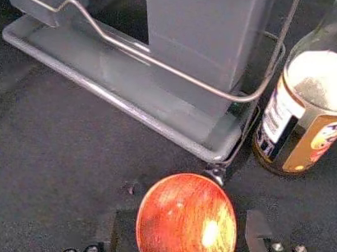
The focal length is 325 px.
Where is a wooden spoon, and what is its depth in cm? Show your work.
Pixel: (185, 225)
Opposite edges: (135, 238), (236, 223)
Apparent span = √((236 − 135)² + (238 − 223)²) = 102 px
Actual span ≈ 6.0 cm
Depth = focal length × actual span / apparent span = 325 × 6.0 / 102 = 19.1 cm
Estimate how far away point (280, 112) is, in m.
0.189
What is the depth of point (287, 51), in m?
0.313
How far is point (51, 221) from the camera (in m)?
0.219
